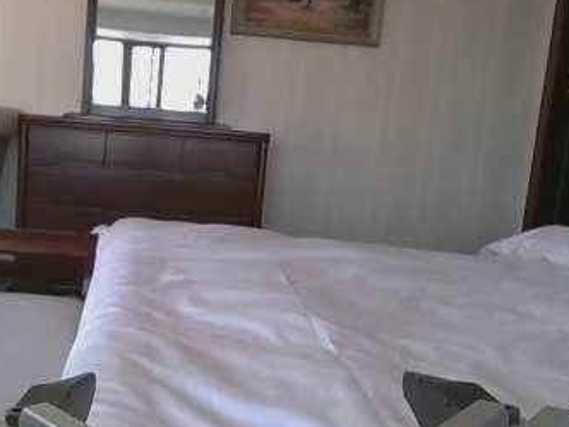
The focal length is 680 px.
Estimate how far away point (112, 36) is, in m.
3.452
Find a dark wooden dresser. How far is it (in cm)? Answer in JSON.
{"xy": [91, 170], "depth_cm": 311.1}
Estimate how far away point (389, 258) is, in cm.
147.9
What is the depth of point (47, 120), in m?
3.067
